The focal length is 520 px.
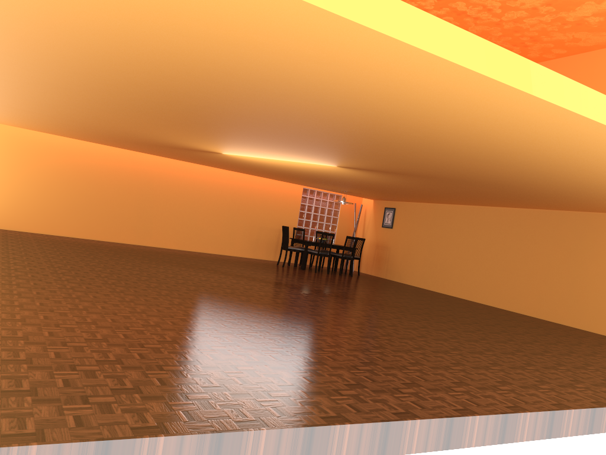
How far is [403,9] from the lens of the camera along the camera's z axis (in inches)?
90.8

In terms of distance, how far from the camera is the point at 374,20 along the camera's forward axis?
2.24m

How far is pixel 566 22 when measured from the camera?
7243 millimetres

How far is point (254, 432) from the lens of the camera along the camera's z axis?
2.11m

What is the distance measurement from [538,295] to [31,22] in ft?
25.6

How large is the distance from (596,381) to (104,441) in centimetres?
381

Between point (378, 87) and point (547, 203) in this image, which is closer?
point (378, 87)

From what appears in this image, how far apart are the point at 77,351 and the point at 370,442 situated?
159 cm

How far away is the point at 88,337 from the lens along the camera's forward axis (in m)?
3.08

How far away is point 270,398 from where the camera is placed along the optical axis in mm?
2520

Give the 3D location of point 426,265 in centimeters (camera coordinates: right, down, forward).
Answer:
(246, 76, 1048)

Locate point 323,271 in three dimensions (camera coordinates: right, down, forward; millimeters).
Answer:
(425, 905, 10915)

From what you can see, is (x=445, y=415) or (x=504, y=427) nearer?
(x=445, y=415)

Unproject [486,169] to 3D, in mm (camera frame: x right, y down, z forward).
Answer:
(1876, -597, 5374)

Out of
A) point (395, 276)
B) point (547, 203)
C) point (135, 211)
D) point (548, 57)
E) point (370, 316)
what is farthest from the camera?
point (395, 276)

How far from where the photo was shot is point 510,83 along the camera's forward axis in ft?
8.80

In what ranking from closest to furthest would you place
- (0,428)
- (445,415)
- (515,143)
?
(0,428), (445,415), (515,143)

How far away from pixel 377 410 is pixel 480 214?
754 centimetres

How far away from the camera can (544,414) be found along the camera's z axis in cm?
304

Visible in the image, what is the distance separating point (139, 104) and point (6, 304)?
2144 mm

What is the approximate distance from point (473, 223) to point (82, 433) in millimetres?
8711

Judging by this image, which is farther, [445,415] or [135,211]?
[135,211]

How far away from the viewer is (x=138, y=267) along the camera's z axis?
6700mm
